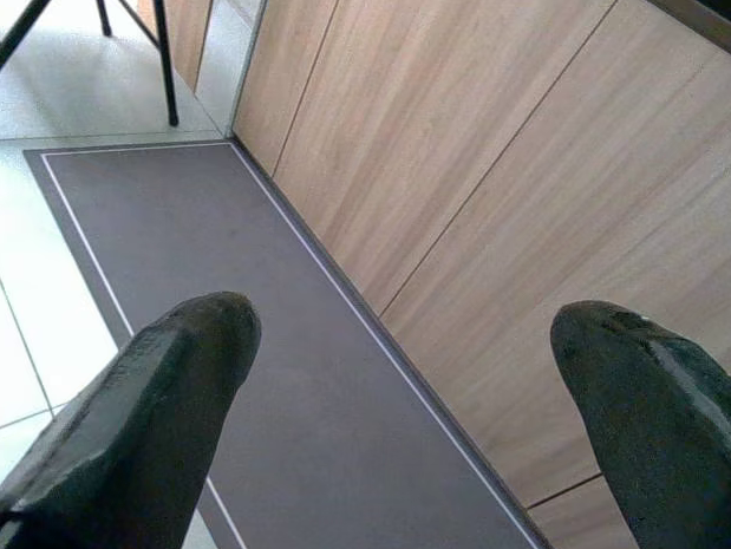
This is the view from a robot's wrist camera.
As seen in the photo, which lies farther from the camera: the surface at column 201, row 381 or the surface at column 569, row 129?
The surface at column 569, row 129
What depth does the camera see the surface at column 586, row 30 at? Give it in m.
0.646 m
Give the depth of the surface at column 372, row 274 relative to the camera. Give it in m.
1.091 m
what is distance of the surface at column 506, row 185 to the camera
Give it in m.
0.796 m
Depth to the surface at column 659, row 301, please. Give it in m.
0.664 m
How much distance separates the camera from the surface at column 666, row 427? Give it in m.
0.070 m
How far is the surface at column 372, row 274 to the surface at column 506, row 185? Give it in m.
0.396 m
